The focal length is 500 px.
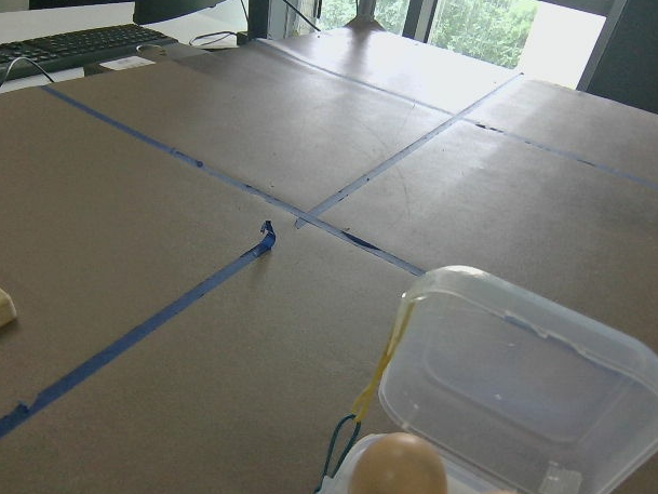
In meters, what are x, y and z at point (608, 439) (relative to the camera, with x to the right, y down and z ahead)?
(0.132, 0.091, 0.235)

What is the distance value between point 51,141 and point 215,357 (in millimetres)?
334

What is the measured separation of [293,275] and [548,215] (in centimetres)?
31.0

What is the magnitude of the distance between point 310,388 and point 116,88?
519 millimetres

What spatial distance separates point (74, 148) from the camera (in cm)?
50.3

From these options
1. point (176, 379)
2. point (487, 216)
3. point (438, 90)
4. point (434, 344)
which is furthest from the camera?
point (438, 90)

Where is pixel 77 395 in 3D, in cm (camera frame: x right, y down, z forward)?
(-14.0, 8.2, 28.0)

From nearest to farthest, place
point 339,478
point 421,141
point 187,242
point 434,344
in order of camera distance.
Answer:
point 339,478 → point 434,344 → point 187,242 → point 421,141

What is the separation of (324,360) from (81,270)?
186mm

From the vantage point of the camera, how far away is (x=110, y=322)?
0.326 metres

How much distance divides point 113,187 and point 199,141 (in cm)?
13.2

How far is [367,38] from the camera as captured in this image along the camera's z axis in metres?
1.093

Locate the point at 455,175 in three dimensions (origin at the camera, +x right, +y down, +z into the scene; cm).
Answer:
(14.8, -8.4, 58.8)

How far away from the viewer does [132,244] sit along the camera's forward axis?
394mm

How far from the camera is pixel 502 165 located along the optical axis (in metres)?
0.635

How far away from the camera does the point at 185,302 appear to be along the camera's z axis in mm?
351

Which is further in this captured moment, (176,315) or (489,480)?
(176,315)

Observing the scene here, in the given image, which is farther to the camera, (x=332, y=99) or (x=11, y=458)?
(x=332, y=99)

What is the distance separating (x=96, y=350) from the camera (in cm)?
30.6

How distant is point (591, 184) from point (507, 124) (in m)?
0.184

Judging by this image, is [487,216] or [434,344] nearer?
[434,344]

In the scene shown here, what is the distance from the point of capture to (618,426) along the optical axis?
9.05 inches

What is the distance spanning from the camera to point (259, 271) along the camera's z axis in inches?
15.35
